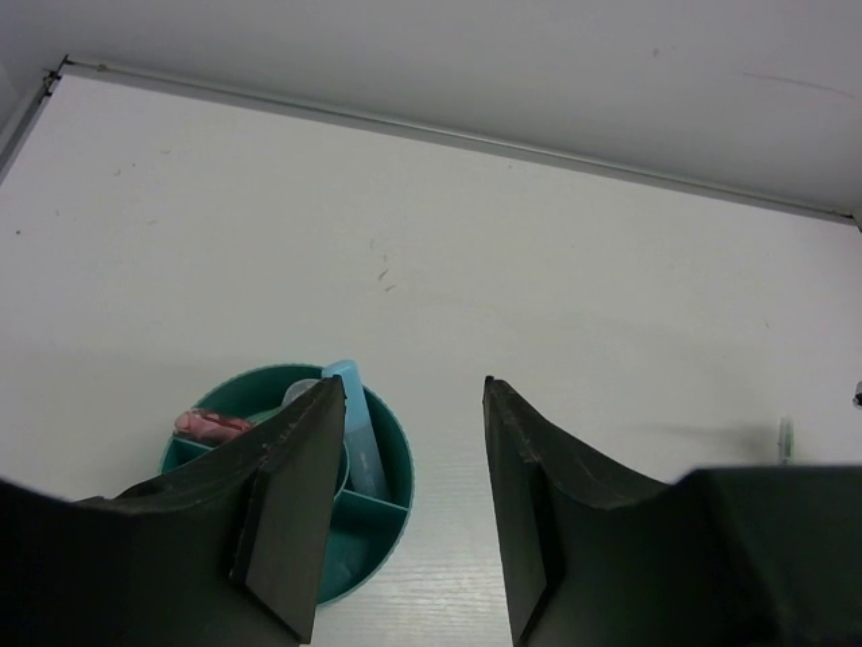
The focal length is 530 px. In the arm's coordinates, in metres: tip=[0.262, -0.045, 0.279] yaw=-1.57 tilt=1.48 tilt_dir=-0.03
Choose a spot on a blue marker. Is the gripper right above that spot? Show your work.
Blue marker: pixel (367, 468)
Going straight down, the gripper lands at: (324, 567)
Error right in the image ≈ 0.015 m
Error up in the image ≈ 0.044 m
Image right, in the arm's axes = (cos(yaw), sin(yaw)) = (cos(-1.57), sin(-1.57)) = (0.001, -1.000)
Image up, in the arm's axes = (-sin(yaw), cos(yaw)) = (1.000, 0.001)
Move = error right × image right + error up × image up = 0.015 × (0.001, -1.000) + 0.044 × (1.000, 0.001) = (0.044, -0.015) m
Target = tip + move = (0.262, -0.045) + (0.044, -0.015) = (0.306, -0.060) m
Length of the move = √(0.044² + (-0.015)²) = 0.046 m
Lined up (within 0.02 m)? 0.046 ≥ 0.02, so no
